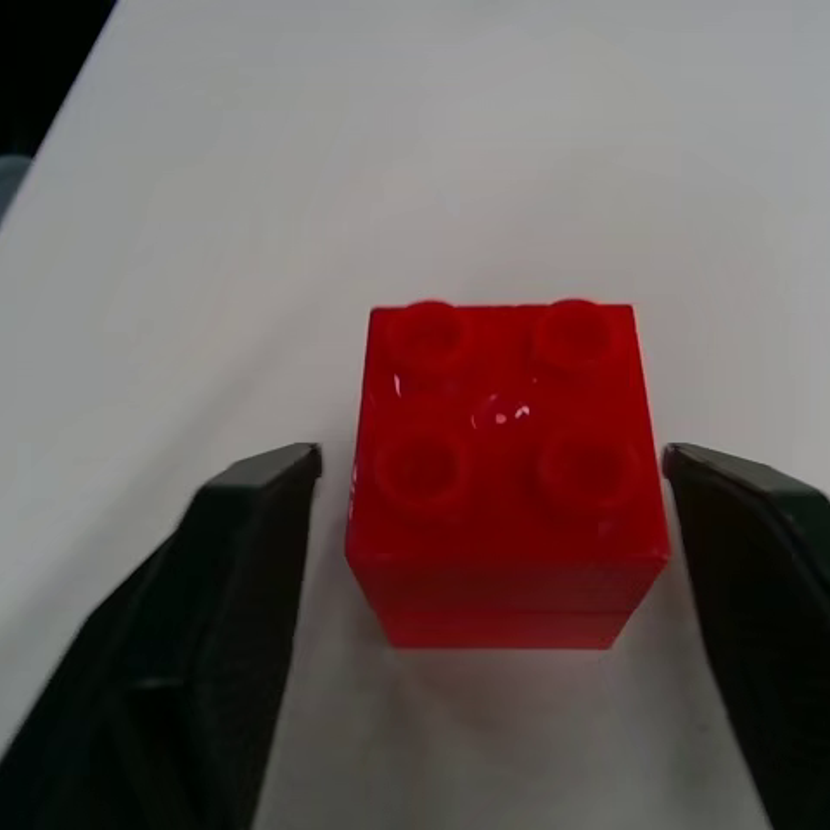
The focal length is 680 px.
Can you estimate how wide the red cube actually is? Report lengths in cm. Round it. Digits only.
4
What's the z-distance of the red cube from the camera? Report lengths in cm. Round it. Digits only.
8
